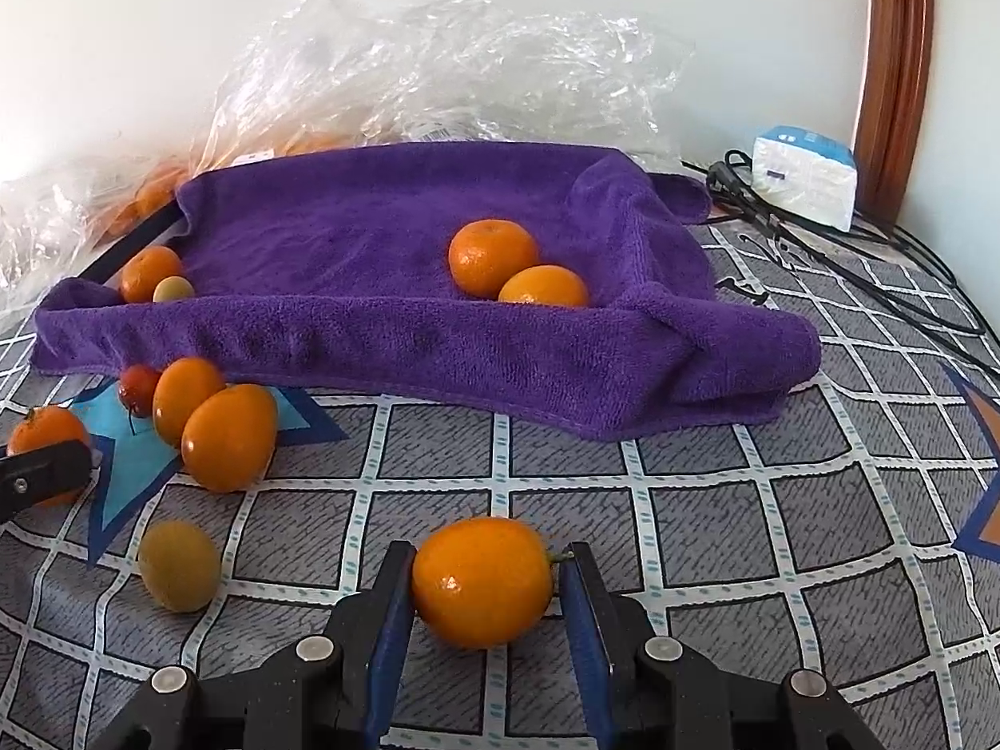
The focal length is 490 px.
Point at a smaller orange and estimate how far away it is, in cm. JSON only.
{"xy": [543, 284], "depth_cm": 17.2}
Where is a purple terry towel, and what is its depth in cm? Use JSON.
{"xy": [317, 259], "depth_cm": 24.8}
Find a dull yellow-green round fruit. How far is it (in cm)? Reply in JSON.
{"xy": [180, 562], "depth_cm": 11.4}
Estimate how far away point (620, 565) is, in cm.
12.9
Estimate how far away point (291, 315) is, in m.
0.164
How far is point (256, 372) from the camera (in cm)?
18.2
